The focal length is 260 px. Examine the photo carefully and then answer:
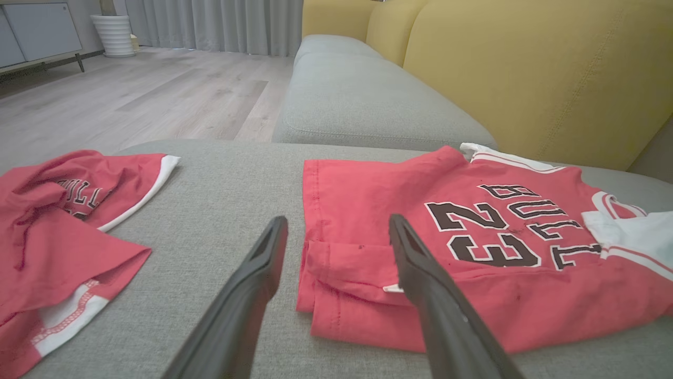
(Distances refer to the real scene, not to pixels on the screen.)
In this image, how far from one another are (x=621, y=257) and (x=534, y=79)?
546 mm

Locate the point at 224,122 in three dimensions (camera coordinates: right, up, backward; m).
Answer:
(-0.609, 0.428, -1.393)

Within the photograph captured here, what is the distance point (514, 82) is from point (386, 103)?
337 millimetres

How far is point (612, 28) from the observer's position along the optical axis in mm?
449

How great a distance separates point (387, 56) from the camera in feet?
5.581

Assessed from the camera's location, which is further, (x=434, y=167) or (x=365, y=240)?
(x=434, y=167)

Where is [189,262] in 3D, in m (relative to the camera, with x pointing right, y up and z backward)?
(-0.118, -0.049, -0.204)

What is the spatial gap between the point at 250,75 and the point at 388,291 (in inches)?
102.68

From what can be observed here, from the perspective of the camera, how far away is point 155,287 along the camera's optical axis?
18.5cm

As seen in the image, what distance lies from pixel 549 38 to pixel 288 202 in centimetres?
70.6

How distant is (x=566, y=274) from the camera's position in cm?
20.5

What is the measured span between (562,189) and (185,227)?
1.483 feet

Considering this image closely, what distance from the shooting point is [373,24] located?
2.196 m

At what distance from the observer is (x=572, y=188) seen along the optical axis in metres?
0.337

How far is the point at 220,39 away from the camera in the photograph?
3.143 m

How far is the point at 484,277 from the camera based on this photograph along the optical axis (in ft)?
0.601

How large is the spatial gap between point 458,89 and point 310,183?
2.755 feet

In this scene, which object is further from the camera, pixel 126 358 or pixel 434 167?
pixel 434 167

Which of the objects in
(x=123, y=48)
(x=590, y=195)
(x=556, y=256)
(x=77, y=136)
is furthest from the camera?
(x=123, y=48)

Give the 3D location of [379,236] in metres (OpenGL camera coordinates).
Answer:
(0.037, -0.030, -0.222)

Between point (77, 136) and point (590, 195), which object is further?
point (77, 136)

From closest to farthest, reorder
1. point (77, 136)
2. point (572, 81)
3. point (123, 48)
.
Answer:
1. point (572, 81)
2. point (77, 136)
3. point (123, 48)

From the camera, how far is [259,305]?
0.076 meters
